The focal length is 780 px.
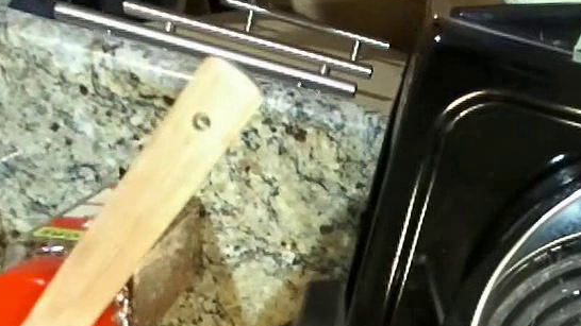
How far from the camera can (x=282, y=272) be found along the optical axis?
46.9 cm

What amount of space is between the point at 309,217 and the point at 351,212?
0.025 metres

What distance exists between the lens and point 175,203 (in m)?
0.301

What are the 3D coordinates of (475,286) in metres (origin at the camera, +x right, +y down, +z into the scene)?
(0.093, 0.062, 0.383)

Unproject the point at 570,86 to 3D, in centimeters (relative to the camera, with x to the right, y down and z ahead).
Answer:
(13.3, -3.7, 36.0)

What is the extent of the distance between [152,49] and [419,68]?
0.167 m

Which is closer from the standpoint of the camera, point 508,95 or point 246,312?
point 508,95

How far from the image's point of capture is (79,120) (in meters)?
0.469

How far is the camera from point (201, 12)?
3.158 ft

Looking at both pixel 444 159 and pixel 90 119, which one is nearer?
pixel 444 159

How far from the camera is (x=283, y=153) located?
453mm

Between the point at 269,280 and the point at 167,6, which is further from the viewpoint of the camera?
the point at 167,6

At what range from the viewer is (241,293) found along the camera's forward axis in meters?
0.476

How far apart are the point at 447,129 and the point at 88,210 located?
0.604 ft

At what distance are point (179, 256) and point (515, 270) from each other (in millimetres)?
178

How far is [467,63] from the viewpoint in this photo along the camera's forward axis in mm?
366

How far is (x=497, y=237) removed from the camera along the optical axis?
38.1 cm
